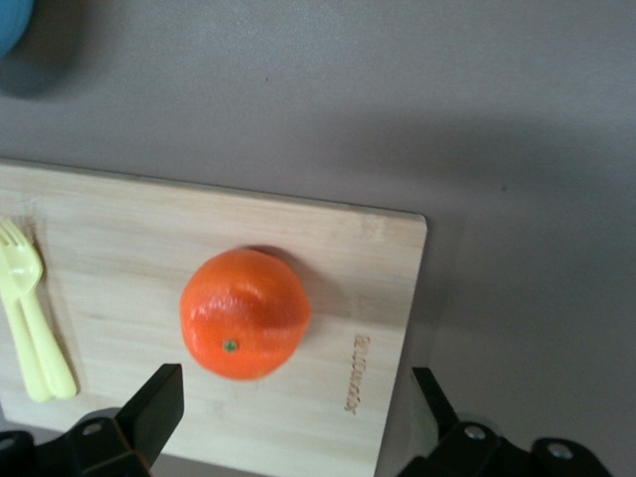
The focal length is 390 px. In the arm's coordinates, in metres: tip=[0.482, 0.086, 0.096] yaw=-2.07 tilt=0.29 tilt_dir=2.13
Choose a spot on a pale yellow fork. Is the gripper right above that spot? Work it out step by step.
Pale yellow fork: pixel (31, 318)
Spot straight below the gripper: (325, 292)
Gap right in the image ≈ -0.216 m
Gap up in the image ≈ -0.029 m
Image right, in the arm's axes = (cos(yaw), sin(yaw)) = (cos(-2.07), sin(-2.07)) = (-0.479, -0.878)
Image up, in the arm's axes = (-sin(yaw), cos(yaw)) = (0.878, -0.479)
Move = gap right × image right + gap up × image up = -0.216 × (-0.479, -0.878) + (-0.029) × (0.878, -0.479) = (0.078, 0.204) m
Target = tip + move = (0.482, 0.086) + (0.078, 0.204) = (0.560, 0.290) m
Length of the move = √(0.078² + 0.204²) = 0.218 m
Lined up (within 0.02 m)? 0.218 ≥ 0.02, so no
